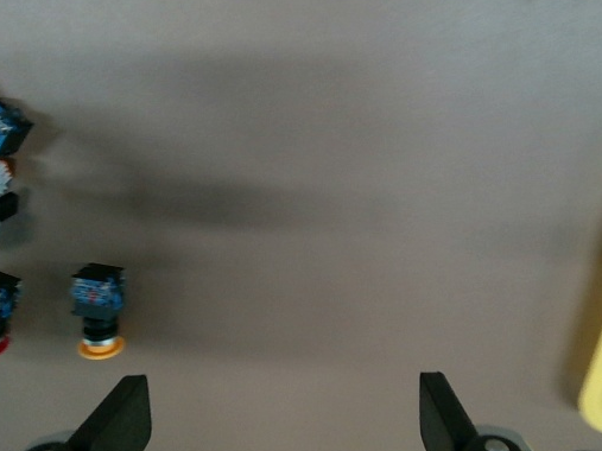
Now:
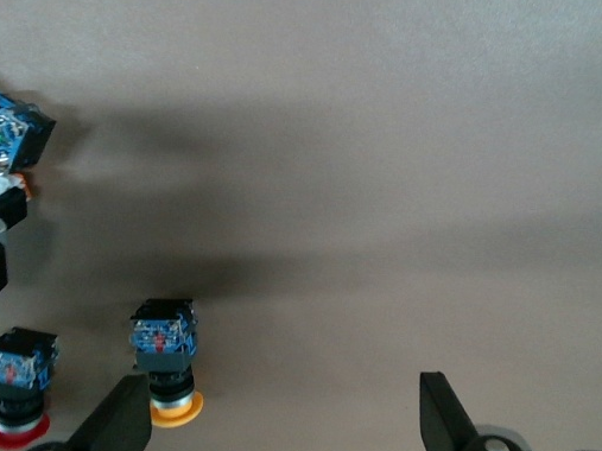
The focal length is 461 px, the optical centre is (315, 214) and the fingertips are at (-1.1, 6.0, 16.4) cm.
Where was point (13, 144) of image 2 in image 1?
out of view
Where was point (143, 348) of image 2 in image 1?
[79, 299]
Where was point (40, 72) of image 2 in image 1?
[26, 87]
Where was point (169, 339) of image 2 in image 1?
[99, 295]
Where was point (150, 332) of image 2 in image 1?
[86, 288]
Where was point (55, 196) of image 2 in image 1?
[29, 177]
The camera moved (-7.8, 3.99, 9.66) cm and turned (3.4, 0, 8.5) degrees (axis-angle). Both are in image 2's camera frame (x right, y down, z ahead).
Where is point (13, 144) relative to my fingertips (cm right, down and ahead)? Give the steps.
Match in image 1: out of view, so can't triangulate
Depth by eye ≈ 25.9 cm
Right of the camera = (x - centre x) * depth / focal length = (13 - 315) * 25.9 / 461 = -17.0 cm
Down from the camera = (y - centre y) * depth / focal length = (144 - 214) * 25.9 / 461 = -3.9 cm
Offset = (right, down, depth) - fingertips = (-17.0, -3.9, 25.9) - (-1.1, 6.0, 16.4) = (-15.9, -9.9, 9.5) cm
Between the fingers? no
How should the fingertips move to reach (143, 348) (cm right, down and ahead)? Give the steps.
Match in image 1: (79, 299)
Lens distortion: small
Without the rotation = (79, 299) rotated by (-3.4, 0, -8.5) degrees = (93, 362)
Disparity in x = 93 - 143 = -50 px
Pixels from centre = 93 - 315 = -222 px
Depth = (focal length * move right - pixels from centre * move ahead) / disparity = (461 * (-7.8) - (-222) * 9.66) / (-50) = (-3595.8 - (-2144.52)) / (-50) = -1451.28 / (-50) = 29.0 cm
Right of the camera ≈ -10.9 cm
Down from the camera ≈ 8.5 cm
Offset = (right, down, depth) - fingertips = (-10.9, 8.5, 29.0) - (-1.1, 6.0, 16.4) = (-9.8, 2.5, 12.6) cm
Between the fingers? no
